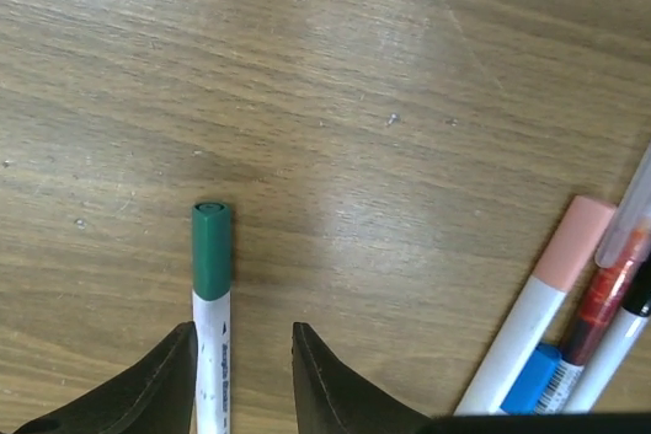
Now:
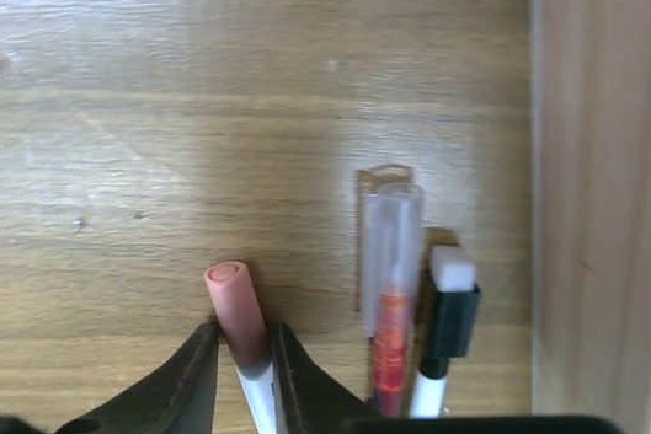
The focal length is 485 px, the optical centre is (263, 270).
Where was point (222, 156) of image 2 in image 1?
[547, 80]
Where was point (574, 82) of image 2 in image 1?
out of view
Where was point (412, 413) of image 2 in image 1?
[600, 351]
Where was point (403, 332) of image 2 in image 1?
[634, 267]
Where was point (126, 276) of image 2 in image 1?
[409, 178]
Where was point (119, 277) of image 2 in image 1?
[402, 178]
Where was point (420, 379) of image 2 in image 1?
[622, 316]
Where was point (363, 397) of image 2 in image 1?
[553, 334]
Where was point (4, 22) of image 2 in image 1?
out of view
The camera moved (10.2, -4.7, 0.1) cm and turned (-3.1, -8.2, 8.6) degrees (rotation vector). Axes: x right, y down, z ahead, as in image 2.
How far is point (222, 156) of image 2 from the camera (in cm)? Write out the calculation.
Match in image 1: (547, 80)
Lens distortion: small
Corrected for the turn = (547, 80) rotated by (3.1, 8.2, -8.6) degrees = (619, -23)
Disparity in x = 619 − 222 = 397 px
Pixels from centre = 619 − 263 = 356 px
Depth = (focal length × move right − pixels from centre × move ahead) ÷ disparity = (485 × 10.2 − 356 × 0.1) ÷ 397 = (4947 − 35.6) ÷ 397 = 4911.4 ÷ 397 = 12.4 cm
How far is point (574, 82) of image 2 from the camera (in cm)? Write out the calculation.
Match in image 1: out of view, so can't triangulate
Estimated depth ≈ 9.3 cm
